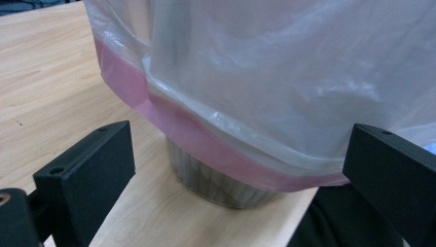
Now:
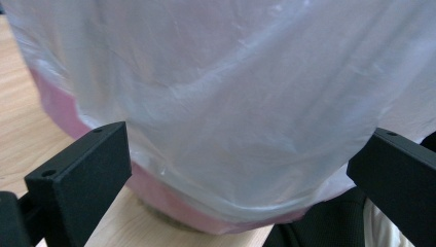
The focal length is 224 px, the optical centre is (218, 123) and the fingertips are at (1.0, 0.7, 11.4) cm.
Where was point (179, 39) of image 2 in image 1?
out of view
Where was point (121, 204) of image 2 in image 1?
[162, 179]
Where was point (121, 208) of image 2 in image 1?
[162, 183]
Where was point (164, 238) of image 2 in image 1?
[203, 212]
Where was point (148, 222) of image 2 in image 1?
[187, 198]
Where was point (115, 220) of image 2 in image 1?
[157, 195]
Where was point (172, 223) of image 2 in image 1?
[210, 199]
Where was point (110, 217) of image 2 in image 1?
[152, 191]
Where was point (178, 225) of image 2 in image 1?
[216, 201]
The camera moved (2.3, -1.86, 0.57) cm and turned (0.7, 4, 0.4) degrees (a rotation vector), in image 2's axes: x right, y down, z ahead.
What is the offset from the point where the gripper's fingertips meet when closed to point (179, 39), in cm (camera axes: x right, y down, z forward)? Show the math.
In image 1: out of view, so can't triangulate
Depth ≈ 8.4 cm
Right of the camera = (x - centre x) × depth / focal length = (179 - 218) × 8.4 / 224 = -1.5 cm
Down from the camera = (y - centre y) × depth / focal length = (39 - 123) × 8.4 / 224 = -3.1 cm
Offset = (right, down, depth) - fingertips = (-1.5, -3.1, 8.4) - (1.0, 0.7, 11.4) = (-2.5, -3.8, -3.0) cm
Between the fingers? no
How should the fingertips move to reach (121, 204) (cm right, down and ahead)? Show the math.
In image 1: (162, 179)
Lens distortion: small
Corrected for the turn = (162, 179) rotated by (-0.7, -4, -0.4) degrees = (145, 184)
Parallax in x = 145 - 121 = 24 px
Pixels from centre = 145 - 218 = -73 px
Depth = (focal length × move right - pixels from centre × move ahead) / parallax = (224 × 2.3 - (-73) × 0.57) / 24 = (515.2 - (-41.61)) / 24 = 556.81 / 24 = 23.2 cm
Right of the camera = (x - centre x) × depth / focal length = (121 - 218) × 23.2 / 224 = -10.0 cm
Down from the camera = (y - centre y) × depth / focal length = (204 - 123) × 23.2 / 224 = 8.4 cm
Offset = (right, down, depth) - fingertips = (-10.0, 8.4, 23.2) - (1.0, 0.7, 11.4) = (-11.0, 7.7, 11.8) cm
Between the fingers? no
